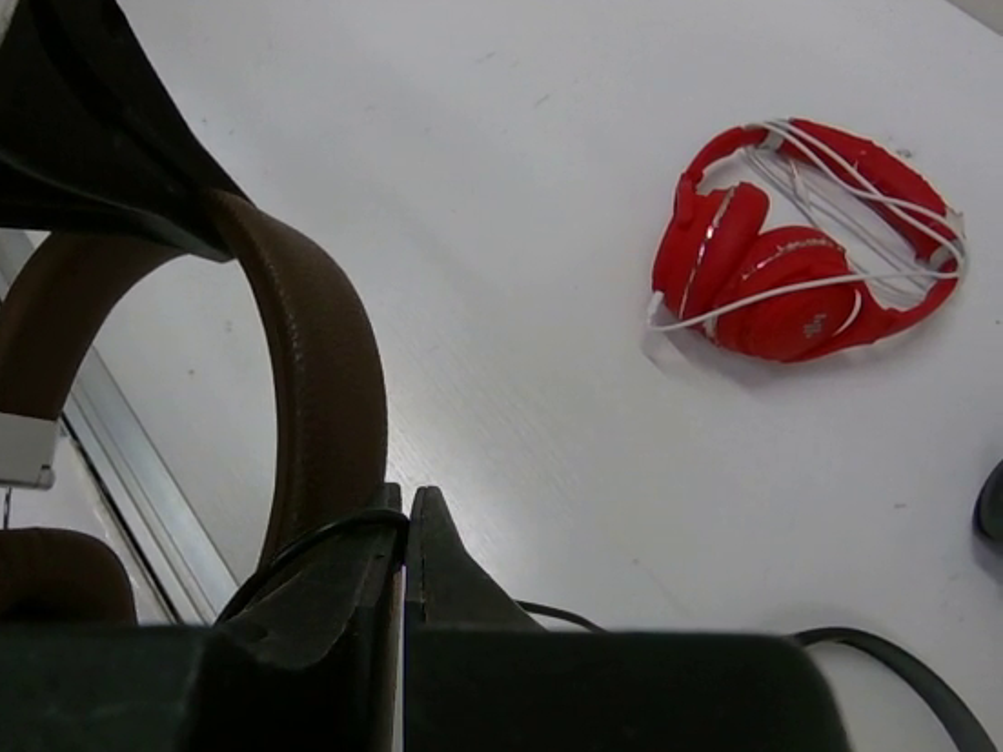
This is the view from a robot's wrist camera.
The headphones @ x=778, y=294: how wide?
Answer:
Around 18.3 centimeters, I'd say.
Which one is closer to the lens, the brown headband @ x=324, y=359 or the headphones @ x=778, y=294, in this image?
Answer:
The brown headband is in front.
